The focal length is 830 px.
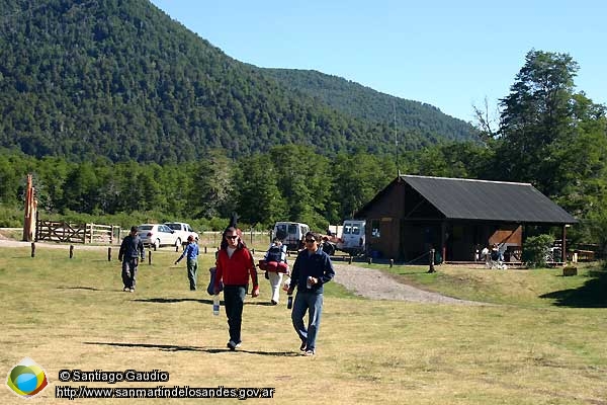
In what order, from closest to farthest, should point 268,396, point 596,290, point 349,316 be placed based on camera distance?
1. point 268,396
2. point 349,316
3. point 596,290

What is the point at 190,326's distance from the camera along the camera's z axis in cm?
1672

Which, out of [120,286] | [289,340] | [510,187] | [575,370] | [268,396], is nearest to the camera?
[268,396]

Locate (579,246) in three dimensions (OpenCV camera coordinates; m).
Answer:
(18.31, 2.92, 55.22)

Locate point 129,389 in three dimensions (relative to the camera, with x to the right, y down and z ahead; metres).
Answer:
(-2.03, 2.19, 9.74)

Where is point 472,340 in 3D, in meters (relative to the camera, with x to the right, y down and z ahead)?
(3.15, 2.57, 15.46)

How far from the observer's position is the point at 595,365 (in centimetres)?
1274

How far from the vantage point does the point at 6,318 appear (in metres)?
16.9

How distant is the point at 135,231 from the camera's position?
976 inches

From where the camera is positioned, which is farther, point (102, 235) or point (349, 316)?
point (102, 235)

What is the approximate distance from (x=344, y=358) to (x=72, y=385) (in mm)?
4427

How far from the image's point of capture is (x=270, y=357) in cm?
1268

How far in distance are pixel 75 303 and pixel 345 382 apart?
11.9 metres

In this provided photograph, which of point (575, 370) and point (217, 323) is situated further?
point (217, 323)

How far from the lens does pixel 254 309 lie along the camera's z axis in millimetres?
20641

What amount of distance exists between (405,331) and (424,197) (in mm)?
30587

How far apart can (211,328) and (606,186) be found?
55.7 metres

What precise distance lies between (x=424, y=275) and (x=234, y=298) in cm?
2485

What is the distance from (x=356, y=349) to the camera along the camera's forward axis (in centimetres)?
1382

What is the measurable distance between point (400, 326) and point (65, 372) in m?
8.85

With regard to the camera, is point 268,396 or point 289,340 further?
point 289,340

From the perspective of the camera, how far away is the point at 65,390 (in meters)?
9.53

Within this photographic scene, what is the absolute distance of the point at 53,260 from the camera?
34281mm
